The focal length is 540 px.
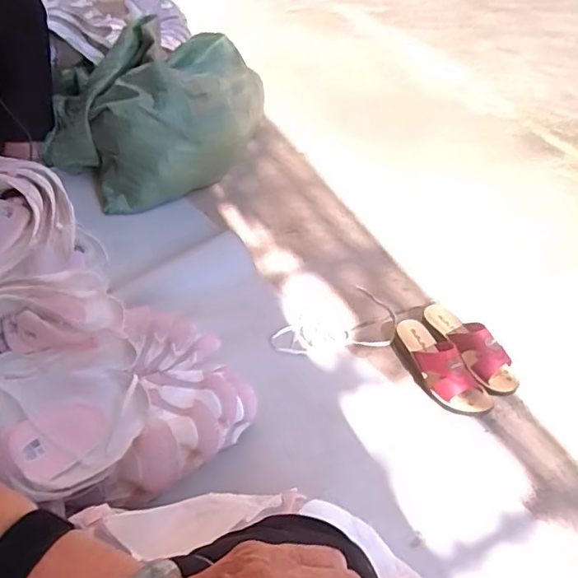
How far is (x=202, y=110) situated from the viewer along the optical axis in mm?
1210

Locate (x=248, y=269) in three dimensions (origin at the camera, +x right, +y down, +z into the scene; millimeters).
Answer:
(-88, -42, 1167)

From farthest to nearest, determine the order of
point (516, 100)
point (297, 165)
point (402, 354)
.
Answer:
point (516, 100) → point (297, 165) → point (402, 354)

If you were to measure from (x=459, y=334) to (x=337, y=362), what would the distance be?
240mm

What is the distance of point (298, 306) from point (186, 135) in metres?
0.466

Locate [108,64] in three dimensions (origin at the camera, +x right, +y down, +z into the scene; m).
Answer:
(-0.431, -0.535, 1.282)

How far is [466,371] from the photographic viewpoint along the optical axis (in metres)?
0.946

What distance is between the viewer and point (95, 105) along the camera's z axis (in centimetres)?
124.8

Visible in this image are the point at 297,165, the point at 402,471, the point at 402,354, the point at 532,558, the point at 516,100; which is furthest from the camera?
the point at 516,100

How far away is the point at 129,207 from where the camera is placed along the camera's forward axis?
4.221 feet

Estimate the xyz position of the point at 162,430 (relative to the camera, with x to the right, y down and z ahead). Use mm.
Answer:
(-176, 197, 750)

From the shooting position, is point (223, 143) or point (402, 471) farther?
point (223, 143)

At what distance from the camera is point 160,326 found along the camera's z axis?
854 millimetres

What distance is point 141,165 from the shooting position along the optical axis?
123.4cm

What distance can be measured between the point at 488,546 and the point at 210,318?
0.609 m

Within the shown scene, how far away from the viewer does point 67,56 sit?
53.78 inches

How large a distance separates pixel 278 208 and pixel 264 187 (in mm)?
129

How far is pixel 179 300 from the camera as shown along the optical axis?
1.057m

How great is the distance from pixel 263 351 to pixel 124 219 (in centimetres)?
52.8

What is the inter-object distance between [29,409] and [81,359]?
0.091 meters

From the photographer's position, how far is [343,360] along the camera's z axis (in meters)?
1.019

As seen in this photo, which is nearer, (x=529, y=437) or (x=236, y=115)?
(x=529, y=437)

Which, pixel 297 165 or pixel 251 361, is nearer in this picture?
pixel 251 361
